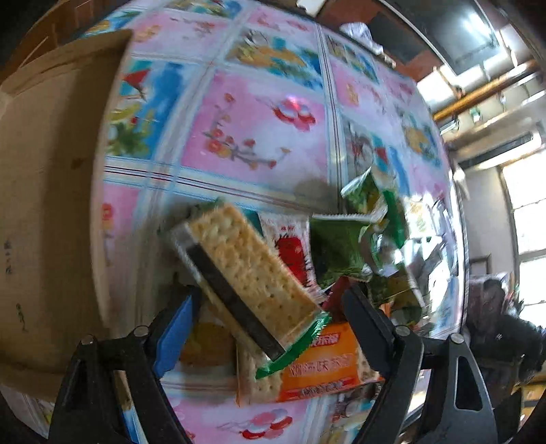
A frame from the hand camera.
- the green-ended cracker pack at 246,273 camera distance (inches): 4
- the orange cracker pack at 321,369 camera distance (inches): 5
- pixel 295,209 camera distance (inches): 7
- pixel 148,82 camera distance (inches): 5
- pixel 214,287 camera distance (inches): 4
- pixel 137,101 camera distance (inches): 5
